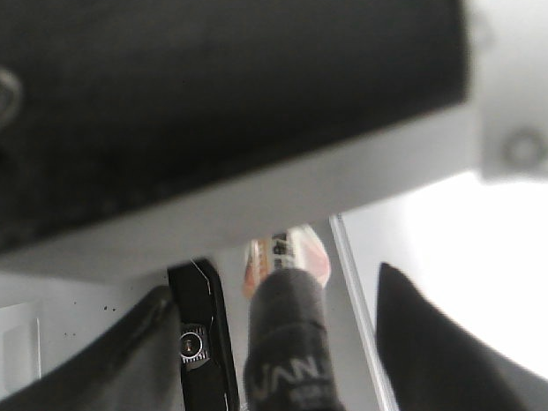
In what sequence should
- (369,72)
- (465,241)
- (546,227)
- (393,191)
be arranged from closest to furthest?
(369,72) → (393,191) → (546,227) → (465,241)

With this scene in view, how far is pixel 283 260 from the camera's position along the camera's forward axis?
13.9 cm

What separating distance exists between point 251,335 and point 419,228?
285 mm

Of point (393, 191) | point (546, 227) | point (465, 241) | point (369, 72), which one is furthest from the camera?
point (465, 241)

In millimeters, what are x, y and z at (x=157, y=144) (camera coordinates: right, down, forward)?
(-24, -13, 91)

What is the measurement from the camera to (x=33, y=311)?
0.528m

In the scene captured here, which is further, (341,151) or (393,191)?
(393,191)

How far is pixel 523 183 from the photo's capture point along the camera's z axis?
0.982ft

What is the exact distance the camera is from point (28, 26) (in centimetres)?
9.0

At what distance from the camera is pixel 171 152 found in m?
0.090

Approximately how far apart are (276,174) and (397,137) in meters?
0.027

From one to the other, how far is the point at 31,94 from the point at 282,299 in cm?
7.9

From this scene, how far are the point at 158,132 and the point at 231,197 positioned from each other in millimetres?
22

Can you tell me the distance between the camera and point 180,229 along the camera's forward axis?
0.366 ft

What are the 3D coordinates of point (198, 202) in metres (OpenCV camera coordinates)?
(-0.017, -0.001, 0.097)

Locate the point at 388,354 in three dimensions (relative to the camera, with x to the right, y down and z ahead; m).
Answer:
(0.028, 0.036, 0.107)

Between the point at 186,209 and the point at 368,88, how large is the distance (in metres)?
0.048

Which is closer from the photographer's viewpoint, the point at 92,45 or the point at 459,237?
the point at 92,45

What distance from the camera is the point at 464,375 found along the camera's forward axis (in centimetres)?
7.2

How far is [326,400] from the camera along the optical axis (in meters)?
0.093

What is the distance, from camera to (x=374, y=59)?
0.278 feet

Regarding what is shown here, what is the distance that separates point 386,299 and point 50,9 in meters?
0.099

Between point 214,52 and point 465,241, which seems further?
point 465,241
